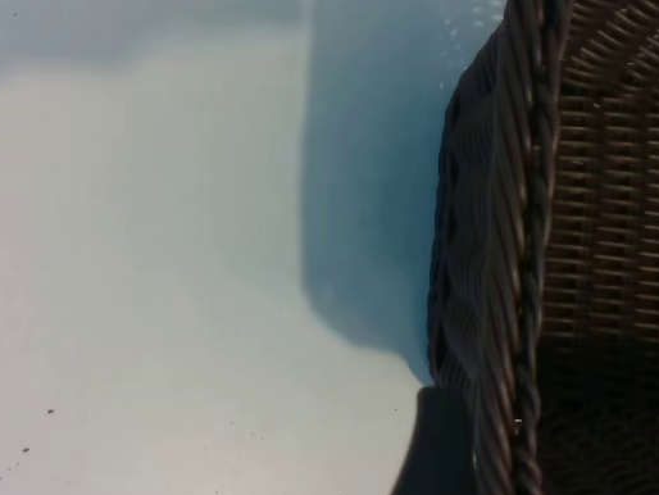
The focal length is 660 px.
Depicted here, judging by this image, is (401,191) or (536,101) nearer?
(536,101)

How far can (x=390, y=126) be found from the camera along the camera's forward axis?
0.276 m

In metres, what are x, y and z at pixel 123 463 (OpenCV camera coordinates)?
(-0.073, 0.077, 0.248)

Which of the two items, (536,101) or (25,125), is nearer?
(536,101)

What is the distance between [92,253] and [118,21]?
0.083m

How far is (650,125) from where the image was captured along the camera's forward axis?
0.288m

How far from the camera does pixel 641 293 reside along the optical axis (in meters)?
0.294

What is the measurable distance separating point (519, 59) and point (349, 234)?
0.372 feet

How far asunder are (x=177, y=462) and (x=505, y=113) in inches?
6.79

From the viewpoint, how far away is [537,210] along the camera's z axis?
0.177m

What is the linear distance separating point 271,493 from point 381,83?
16.9 cm

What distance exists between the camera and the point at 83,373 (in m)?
0.242

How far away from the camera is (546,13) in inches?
6.94

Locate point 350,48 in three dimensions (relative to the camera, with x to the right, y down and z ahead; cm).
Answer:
(0.9, -8.2, 26.8)

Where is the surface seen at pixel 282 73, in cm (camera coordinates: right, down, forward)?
(-1.8, -6.9, 25.9)

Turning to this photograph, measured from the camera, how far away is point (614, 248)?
29.0 cm

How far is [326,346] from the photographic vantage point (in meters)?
0.271

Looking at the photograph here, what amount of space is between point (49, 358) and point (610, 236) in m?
0.231

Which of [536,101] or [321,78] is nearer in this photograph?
[536,101]

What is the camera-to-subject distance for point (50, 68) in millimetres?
233

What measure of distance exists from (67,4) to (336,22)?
100mm
